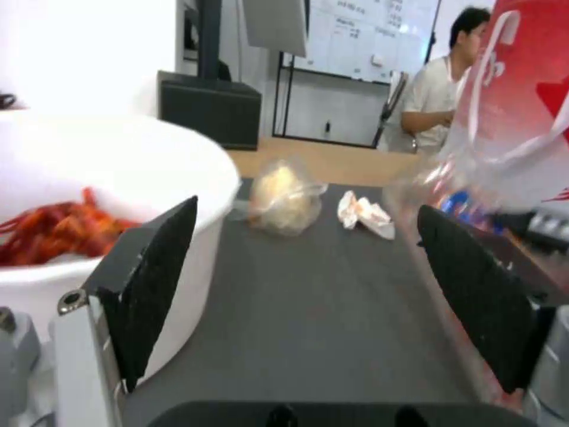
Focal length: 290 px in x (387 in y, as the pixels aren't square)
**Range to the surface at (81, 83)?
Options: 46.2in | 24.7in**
24.7in

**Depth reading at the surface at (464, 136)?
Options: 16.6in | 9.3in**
16.6in

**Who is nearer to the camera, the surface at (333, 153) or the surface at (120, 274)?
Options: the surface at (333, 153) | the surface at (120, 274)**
the surface at (120, 274)

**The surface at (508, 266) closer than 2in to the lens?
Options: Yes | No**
No

